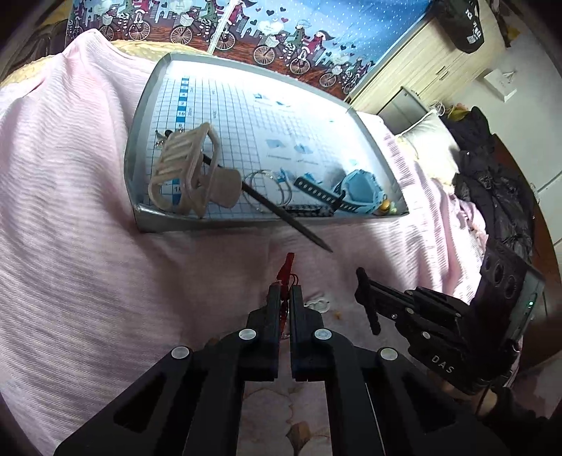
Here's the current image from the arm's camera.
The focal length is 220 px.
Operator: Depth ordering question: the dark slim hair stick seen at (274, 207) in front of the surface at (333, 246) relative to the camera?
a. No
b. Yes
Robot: b
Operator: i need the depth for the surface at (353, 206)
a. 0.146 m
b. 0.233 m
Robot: b
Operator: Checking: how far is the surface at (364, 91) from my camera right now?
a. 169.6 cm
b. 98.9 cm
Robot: b
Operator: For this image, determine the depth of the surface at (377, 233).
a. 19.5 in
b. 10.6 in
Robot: b
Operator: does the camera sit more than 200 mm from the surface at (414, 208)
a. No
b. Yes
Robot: b
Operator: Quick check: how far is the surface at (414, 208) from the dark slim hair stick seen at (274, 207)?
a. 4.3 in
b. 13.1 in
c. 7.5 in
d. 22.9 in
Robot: b
